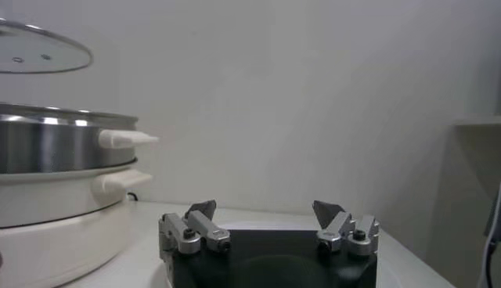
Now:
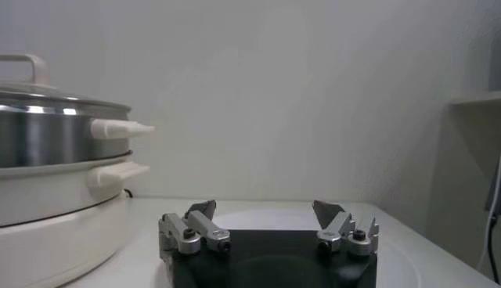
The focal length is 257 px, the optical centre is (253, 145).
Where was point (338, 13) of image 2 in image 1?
[345, 32]
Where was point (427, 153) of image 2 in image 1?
[429, 172]
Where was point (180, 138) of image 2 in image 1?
[185, 146]
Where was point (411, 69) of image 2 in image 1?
[416, 89]
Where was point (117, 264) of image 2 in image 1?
[116, 267]
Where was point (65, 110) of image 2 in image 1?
[77, 122]
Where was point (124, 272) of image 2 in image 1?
[122, 276]
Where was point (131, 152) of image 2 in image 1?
[136, 160]
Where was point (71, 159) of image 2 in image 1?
[79, 166]
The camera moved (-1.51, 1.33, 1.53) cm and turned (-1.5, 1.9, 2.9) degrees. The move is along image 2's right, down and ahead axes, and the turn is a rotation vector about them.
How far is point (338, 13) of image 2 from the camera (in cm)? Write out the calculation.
Match in image 1: (345, 32)
Lens distortion: small
Without the rotation = (345, 32) rotated by (1.5, -1.9, -2.9) degrees = (331, 21)
Parallax in y = 21 - 13 = 8 px, too small to triangulate
Estimated depth ≈ 66.2 cm
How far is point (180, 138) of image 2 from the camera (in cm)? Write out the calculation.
Match in image 1: (185, 146)
Lens distortion: small
Without the rotation = (185, 146) rotated by (1.5, -1.9, -2.9) degrees = (176, 143)
Parallax in y = 143 - 138 = 5 px, too small to triangulate
Estimated depth ≈ 67.7 cm
